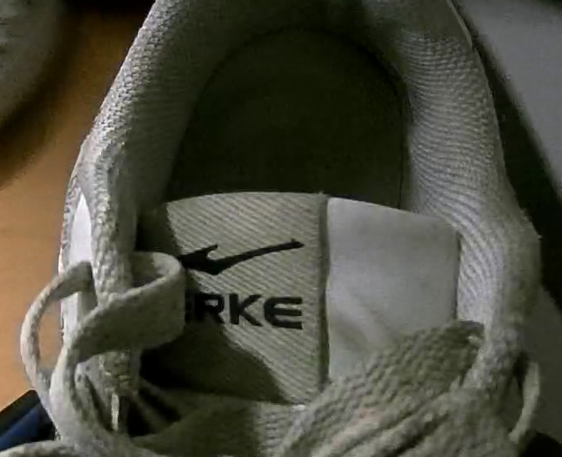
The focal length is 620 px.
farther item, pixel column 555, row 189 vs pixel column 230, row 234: pixel column 555, row 189
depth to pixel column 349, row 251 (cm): 10.1
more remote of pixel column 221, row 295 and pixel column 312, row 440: pixel column 221, row 295
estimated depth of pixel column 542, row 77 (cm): 28.4
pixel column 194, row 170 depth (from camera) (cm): 11.6
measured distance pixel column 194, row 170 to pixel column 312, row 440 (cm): 5.7
